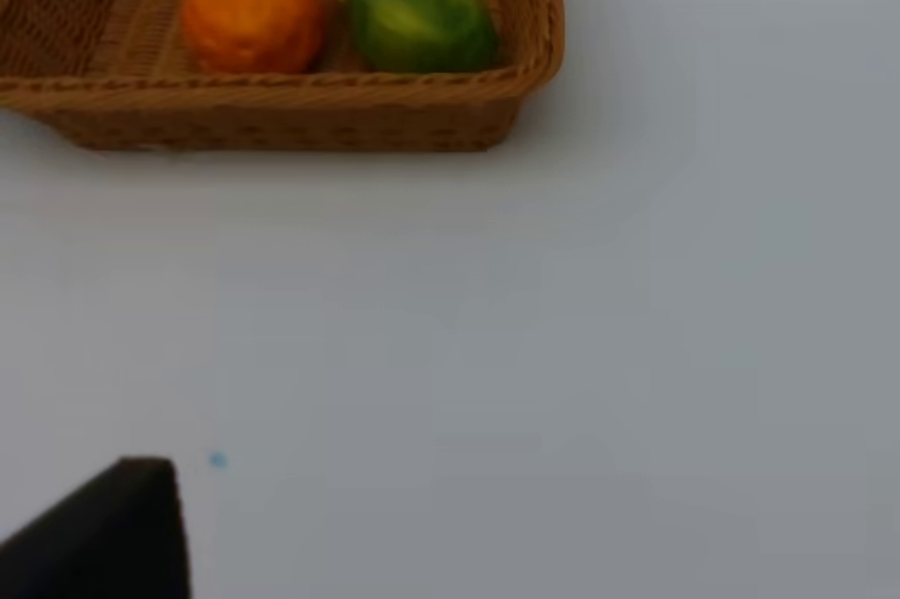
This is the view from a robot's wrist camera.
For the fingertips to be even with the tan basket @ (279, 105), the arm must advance 36.9 cm.
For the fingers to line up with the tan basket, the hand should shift 12.4 cm to the left.
